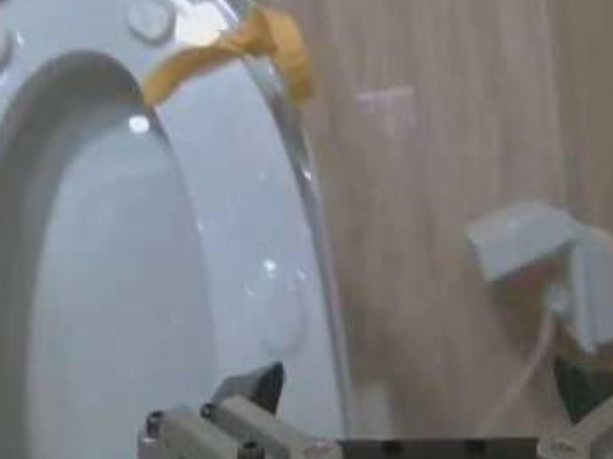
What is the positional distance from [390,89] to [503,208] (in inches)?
7.33

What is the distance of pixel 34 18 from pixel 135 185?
12.6cm

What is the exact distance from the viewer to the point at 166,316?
49.0 centimetres

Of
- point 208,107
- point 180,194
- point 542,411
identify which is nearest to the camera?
point 208,107

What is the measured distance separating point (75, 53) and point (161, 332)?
0.181 m

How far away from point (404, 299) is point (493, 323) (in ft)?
0.383

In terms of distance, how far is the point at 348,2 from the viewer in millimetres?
726

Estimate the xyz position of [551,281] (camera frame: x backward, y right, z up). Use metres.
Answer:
(-0.682, 0.310, -0.050)

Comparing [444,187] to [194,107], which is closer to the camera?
[194,107]

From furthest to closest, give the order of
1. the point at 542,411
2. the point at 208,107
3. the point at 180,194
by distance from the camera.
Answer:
1. the point at 542,411
2. the point at 180,194
3. the point at 208,107

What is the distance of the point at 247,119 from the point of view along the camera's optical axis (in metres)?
0.437

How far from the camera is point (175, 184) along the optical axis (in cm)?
49.4

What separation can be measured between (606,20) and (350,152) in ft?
1.080

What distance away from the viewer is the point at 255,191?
421 millimetres

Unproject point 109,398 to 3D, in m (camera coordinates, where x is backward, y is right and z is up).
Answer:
(-0.496, -0.157, -0.103)

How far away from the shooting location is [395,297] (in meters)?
0.720

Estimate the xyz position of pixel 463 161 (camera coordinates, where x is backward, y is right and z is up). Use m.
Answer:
(-0.706, 0.203, 0.066)

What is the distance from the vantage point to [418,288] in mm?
716

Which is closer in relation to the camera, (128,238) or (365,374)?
(128,238)

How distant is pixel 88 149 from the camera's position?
509mm

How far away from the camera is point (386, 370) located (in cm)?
72.1

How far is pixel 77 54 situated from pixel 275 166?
18.4 centimetres

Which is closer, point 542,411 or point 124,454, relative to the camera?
point 124,454
